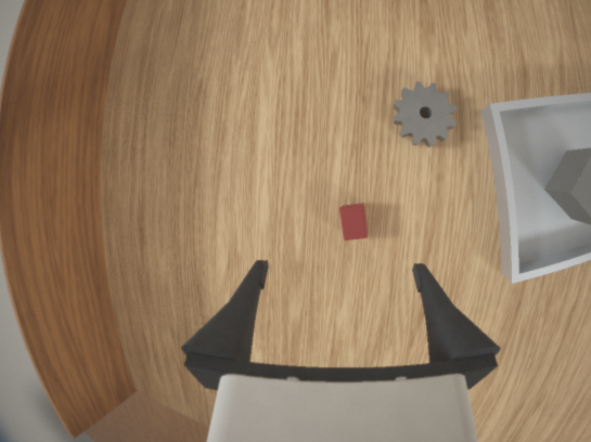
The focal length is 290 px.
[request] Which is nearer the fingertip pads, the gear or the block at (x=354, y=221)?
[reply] block
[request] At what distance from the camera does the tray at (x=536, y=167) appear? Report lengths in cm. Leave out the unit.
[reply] 21.6
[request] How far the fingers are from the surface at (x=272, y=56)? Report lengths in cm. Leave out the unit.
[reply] 23.7
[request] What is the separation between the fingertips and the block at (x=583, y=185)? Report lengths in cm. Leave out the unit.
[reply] 21.9
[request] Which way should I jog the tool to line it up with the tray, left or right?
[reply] right
